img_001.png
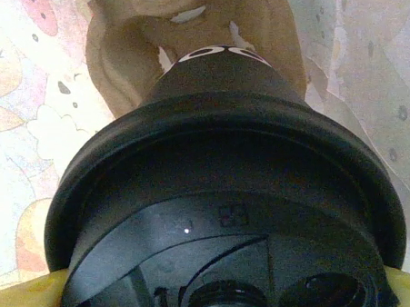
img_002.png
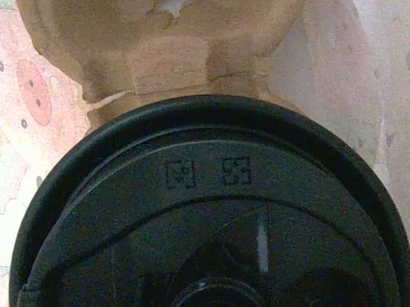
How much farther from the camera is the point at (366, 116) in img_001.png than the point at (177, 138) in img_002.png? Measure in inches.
6.4
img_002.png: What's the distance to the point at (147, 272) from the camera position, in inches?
3.0
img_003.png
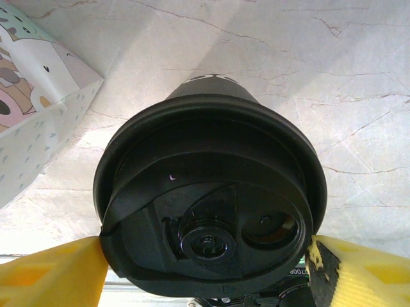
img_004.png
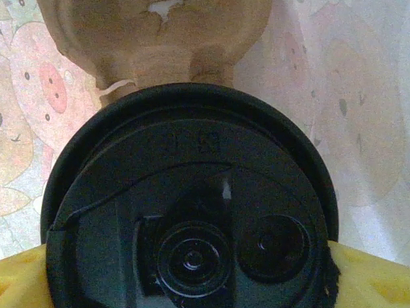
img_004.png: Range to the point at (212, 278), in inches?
3.1
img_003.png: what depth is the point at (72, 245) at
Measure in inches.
3.2
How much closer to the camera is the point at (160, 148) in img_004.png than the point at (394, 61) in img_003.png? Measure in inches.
3.6
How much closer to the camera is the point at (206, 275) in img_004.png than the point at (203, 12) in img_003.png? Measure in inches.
3.2
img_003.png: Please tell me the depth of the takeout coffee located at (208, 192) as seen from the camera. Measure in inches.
2.8
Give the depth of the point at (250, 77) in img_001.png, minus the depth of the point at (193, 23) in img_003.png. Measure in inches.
-2.2
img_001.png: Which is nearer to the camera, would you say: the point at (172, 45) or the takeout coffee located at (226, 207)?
takeout coffee located at (226, 207)
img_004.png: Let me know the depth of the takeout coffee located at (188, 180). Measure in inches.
3.1
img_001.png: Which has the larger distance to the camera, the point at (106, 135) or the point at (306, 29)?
point at (306, 29)
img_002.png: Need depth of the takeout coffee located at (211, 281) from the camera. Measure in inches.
3.0
